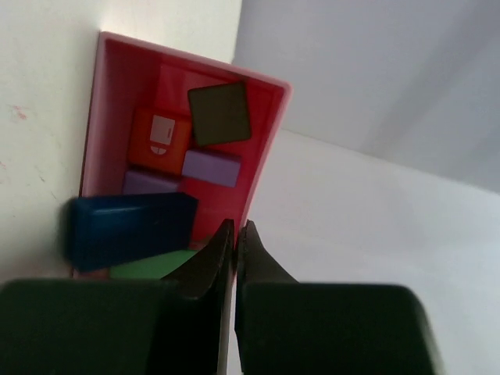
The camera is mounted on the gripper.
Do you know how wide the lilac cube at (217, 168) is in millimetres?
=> 14
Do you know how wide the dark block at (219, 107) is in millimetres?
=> 25
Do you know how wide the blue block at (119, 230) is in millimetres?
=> 29
